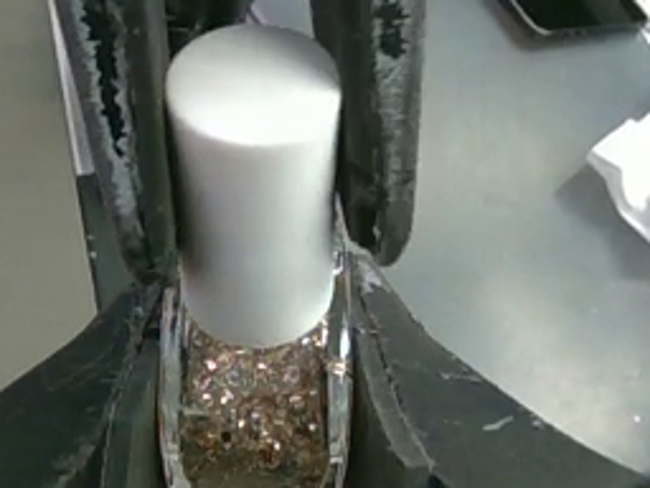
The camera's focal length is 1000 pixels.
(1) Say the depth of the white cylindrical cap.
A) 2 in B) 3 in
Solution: B) 3 in
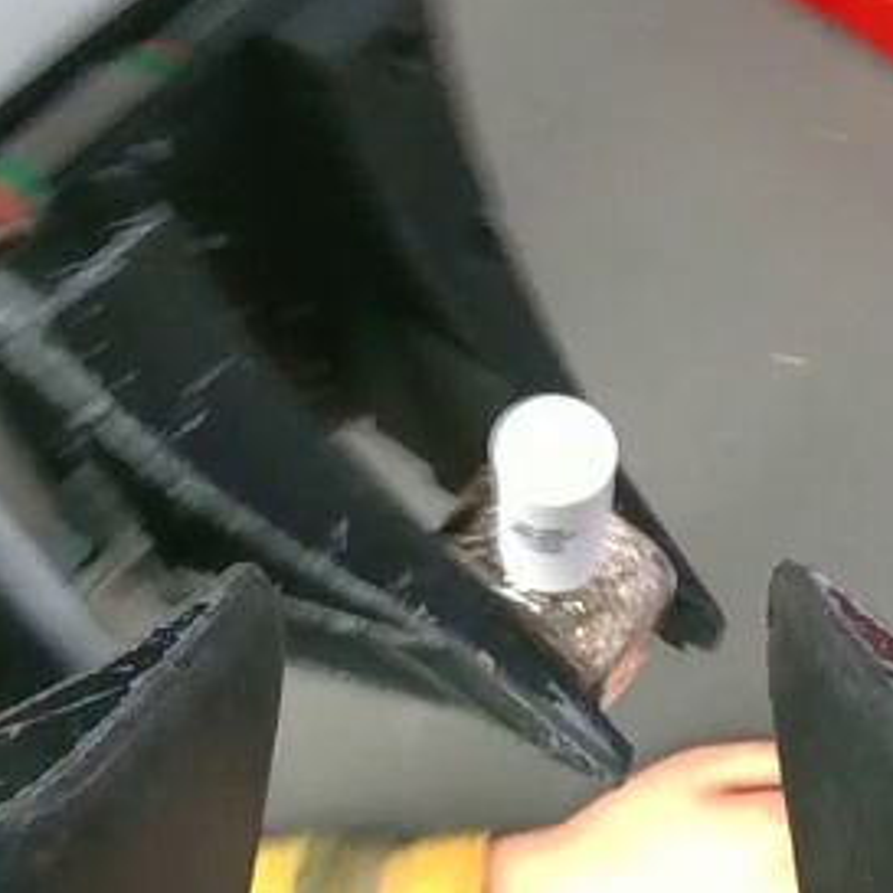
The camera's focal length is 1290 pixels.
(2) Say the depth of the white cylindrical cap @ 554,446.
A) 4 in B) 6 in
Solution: B) 6 in
